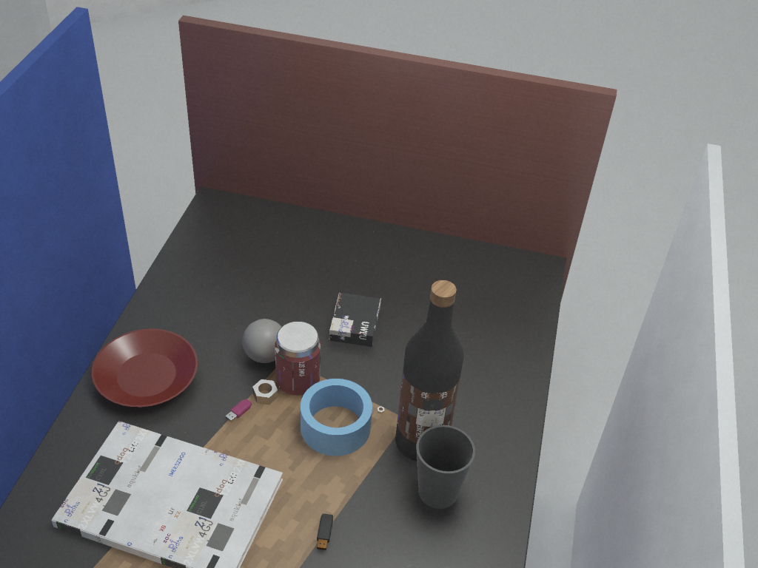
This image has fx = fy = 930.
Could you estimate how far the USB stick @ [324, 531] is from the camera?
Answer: 120 centimetres
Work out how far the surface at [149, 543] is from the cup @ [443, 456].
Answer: 40 centimetres
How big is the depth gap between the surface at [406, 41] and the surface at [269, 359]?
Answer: 222 centimetres
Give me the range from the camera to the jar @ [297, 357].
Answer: 132 centimetres
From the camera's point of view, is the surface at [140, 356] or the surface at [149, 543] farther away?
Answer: the surface at [140, 356]
